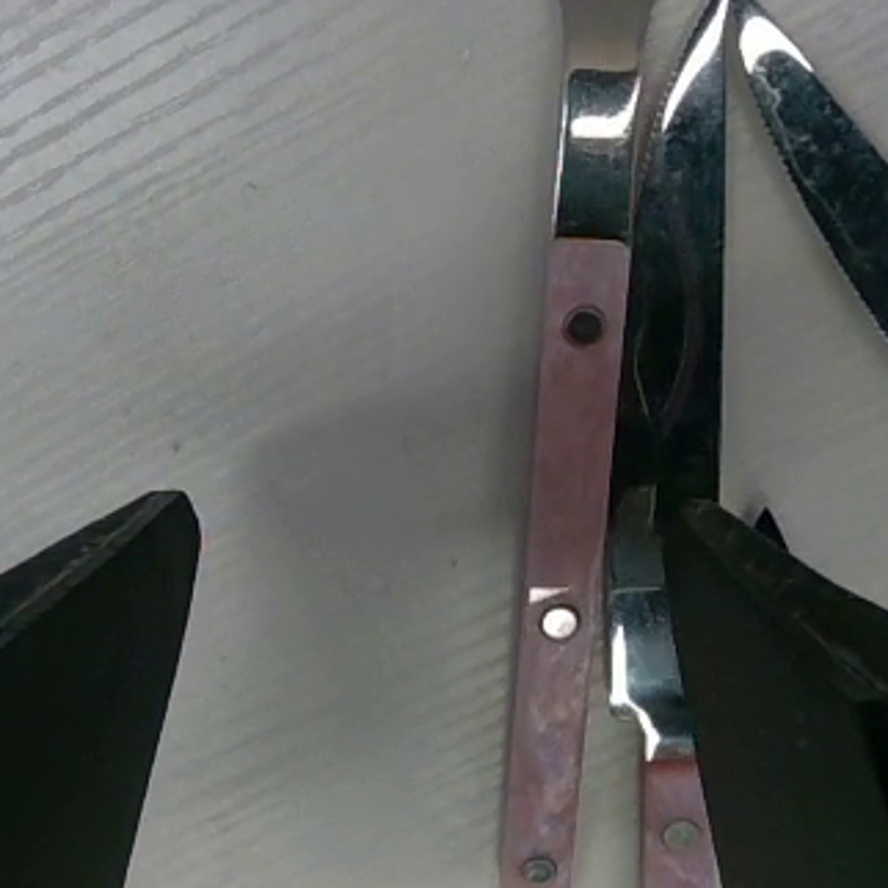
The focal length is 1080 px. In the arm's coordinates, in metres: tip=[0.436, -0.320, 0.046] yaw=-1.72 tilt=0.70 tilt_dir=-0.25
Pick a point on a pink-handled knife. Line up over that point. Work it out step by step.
Pink-handled knife: at (688, 216)
Spot straight below the gripper: (424, 489)
Gap right in the image ≈ 0.037 m
Gap up in the image ≈ 0.041 m
Image right, in the arm's axes = (cos(yaw), sin(yaw)) = (cos(-1.72), sin(-1.72)) = (-0.149, -0.989)
Image up, in the arm's axes = (-sin(yaw), cos(yaw)) = (0.989, -0.149)
Move = gap right × image right + gap up × image up = 0.037 × (-0.149, -0.989) + 0.041 × (0.989, -0.149) = (0.035, -0.043) m
Goal = tip + move = (0.436, -0.320) + (0.035, -0.043) = (0.471, -0.363) m
Length of the move = √(0.035² + (-0.043)²) = 0.055 m
Already lined up (within 0.02 m)? 0.055 ≥ 0.02, so no
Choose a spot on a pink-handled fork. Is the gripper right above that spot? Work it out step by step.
Pink-handled fork: at (572, 547)
Spot straight below the gripper: (424, 489)
Gap right in the image ≈ 0.023 m
Gap up in the image ≈ -0.009 m
Image right, in the arm's axes = (cos(yaw), sin(yaw)) = (cos(-1.72), sin(-1.72)) = (-0.149, -0.989)
Image up, in the arm's axes = (-sin(yaw), cos(yaw)) = (0.989, -0.149)
Move = gap right × image right + gap up × image up = 0.023 × (-0.149, -0.989) + (-0.009) × (0.989, -0.149) = (-0.012, -0.021) m
Goal = tip + move = (0.436, -0.320) + (-0.012, -0.021) = (0.424, -0.341) m
Length of the move = √((-0.012)² + (-0.021)²) = 0.024 m
Lined up (within 0.02 m)? 0.024 ≥ 0.02, so no
